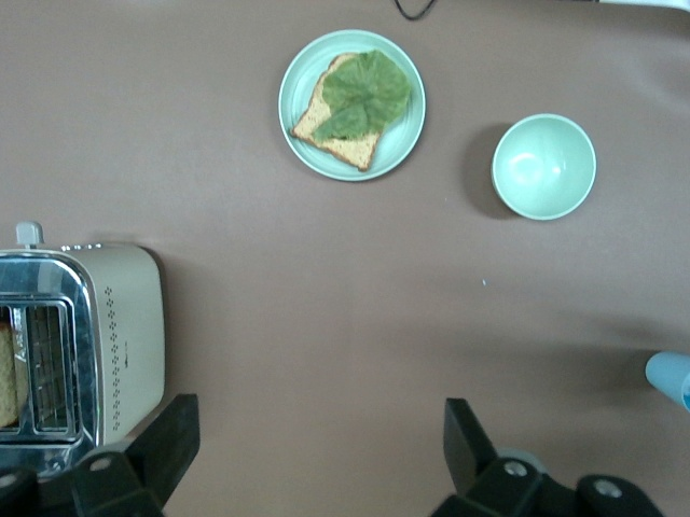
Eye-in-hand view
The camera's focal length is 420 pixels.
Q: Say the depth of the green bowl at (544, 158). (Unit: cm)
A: 57.5 cm
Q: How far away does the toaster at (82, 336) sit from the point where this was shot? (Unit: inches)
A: 17.4 in
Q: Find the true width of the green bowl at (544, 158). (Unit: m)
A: 0.131 m
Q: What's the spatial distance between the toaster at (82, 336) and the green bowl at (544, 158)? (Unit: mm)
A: 614 mm
